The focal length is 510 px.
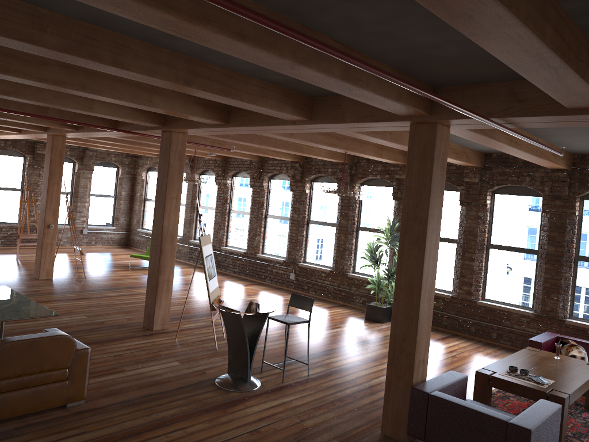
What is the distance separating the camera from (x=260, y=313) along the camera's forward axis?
571 centimetres

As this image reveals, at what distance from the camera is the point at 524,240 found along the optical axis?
9.00 m

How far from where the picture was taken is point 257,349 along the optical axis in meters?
7.39

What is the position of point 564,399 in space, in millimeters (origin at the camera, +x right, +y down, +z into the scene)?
(2632, 1964, 4965)

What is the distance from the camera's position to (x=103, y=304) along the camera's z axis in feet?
30.1

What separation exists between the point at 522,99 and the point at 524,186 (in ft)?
16.8

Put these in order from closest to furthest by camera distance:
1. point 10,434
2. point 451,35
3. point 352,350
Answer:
1. point 451,35
2. point 10,434
3. point 352,350

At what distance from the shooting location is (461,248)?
31.4 feet

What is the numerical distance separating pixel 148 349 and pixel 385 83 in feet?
16.1

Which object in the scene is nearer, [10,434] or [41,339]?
[10,434]

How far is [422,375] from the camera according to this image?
16.4ft

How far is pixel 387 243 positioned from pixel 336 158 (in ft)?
7.29

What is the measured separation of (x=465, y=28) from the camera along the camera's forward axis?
2438mm

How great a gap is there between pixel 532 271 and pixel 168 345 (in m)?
6.20

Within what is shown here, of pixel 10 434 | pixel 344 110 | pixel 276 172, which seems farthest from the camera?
pixel 276 172

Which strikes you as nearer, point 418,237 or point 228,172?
point 418,237

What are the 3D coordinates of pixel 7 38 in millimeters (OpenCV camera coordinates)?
(-1941, -1071, 3442)

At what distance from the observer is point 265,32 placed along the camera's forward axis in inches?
124

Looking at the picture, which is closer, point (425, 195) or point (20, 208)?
point (425, 195)

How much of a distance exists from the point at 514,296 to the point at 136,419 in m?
6.84

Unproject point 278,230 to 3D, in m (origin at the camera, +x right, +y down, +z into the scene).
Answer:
(-0.42, 0.85, 13.04)

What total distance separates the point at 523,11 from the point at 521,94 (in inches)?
82.0

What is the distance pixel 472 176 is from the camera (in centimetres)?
929
